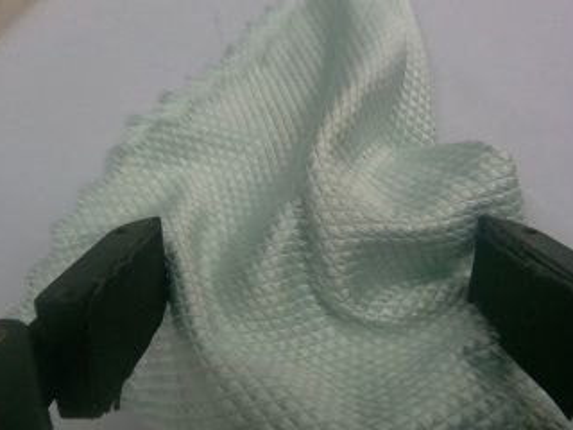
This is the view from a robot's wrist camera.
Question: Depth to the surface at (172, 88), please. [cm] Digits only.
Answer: 14.2

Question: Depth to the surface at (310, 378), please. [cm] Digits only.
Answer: 8.7

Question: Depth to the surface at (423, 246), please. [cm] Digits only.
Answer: 9.5

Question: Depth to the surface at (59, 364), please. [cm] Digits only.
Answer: 6.2

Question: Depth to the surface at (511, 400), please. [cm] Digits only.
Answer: 8.3

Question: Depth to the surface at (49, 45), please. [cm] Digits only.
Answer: 15.5

